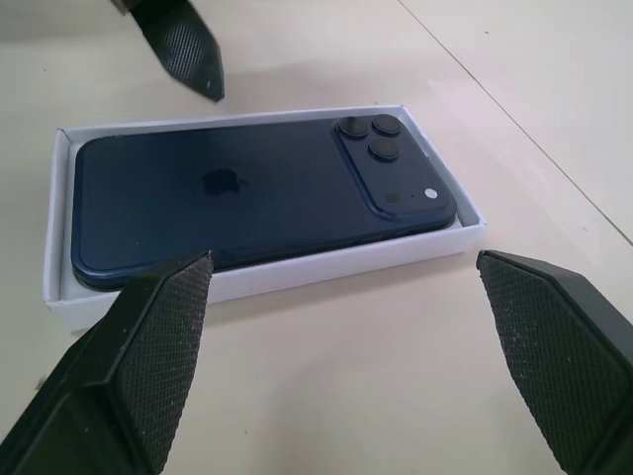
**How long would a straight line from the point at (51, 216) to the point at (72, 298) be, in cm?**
3.6 centimetres

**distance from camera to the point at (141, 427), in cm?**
6.2 centimetres

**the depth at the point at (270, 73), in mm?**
266 millimetres

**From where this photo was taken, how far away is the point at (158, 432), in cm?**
6.7 centimetres

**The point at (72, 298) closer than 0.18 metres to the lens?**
yes

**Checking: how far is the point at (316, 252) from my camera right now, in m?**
0.161 metres

